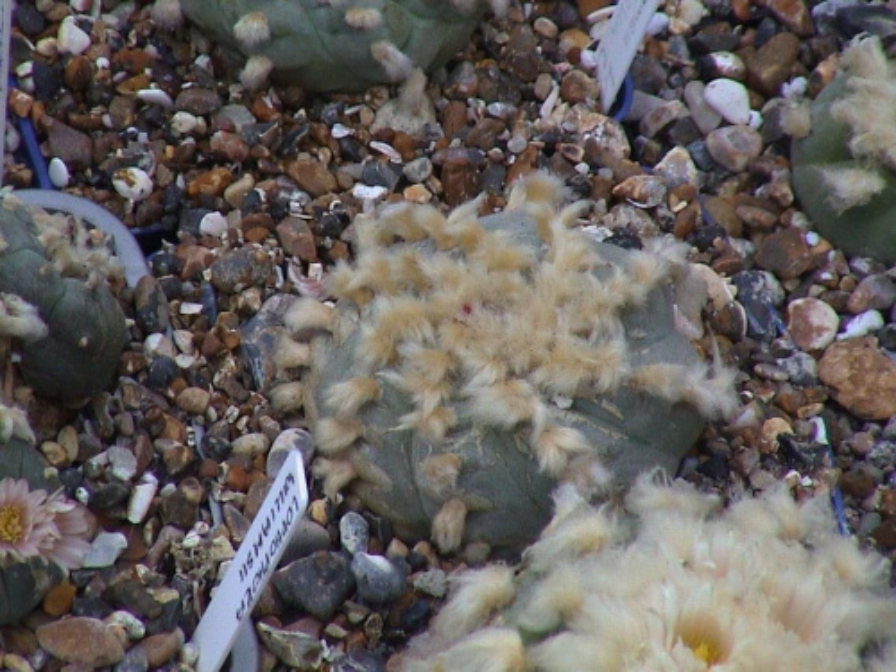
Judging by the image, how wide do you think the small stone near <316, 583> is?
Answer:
0.018 m
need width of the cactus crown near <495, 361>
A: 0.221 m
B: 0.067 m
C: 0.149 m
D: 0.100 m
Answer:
D
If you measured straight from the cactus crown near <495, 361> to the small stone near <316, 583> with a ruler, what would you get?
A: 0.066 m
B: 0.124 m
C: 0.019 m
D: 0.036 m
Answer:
A
